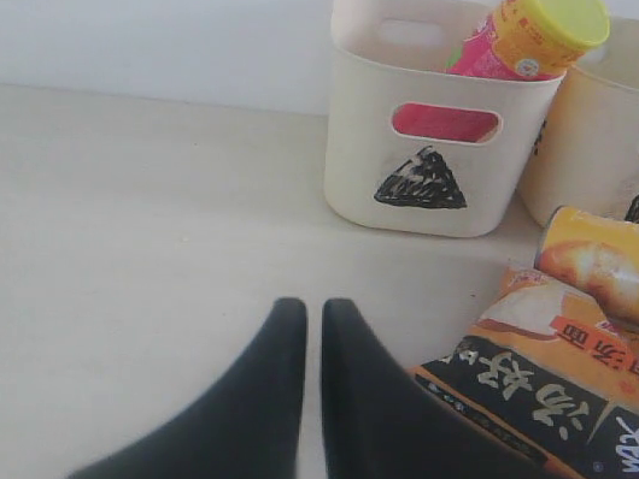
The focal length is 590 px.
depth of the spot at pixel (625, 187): 0.458 meters
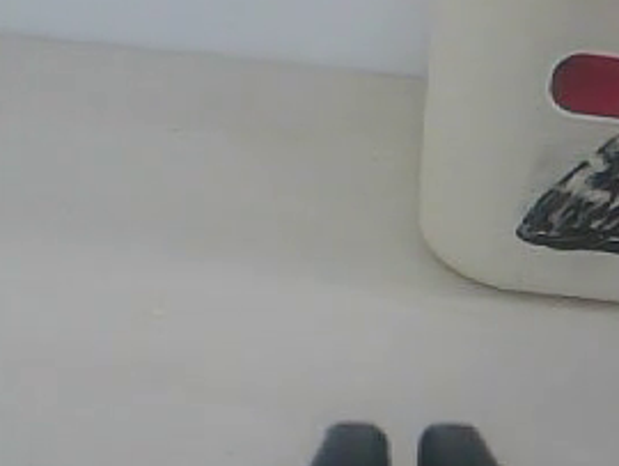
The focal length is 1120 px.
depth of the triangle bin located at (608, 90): 0.421 meters
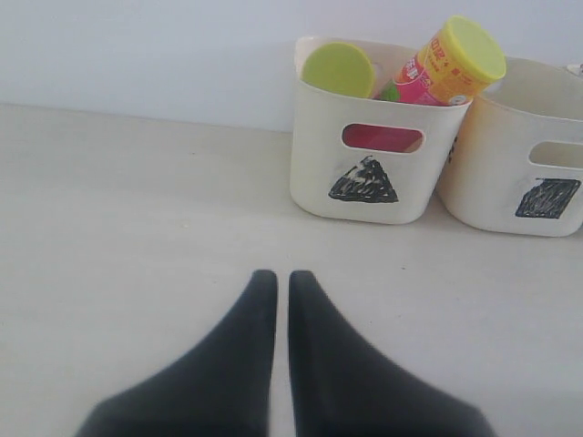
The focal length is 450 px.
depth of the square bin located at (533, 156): 0.445 meters
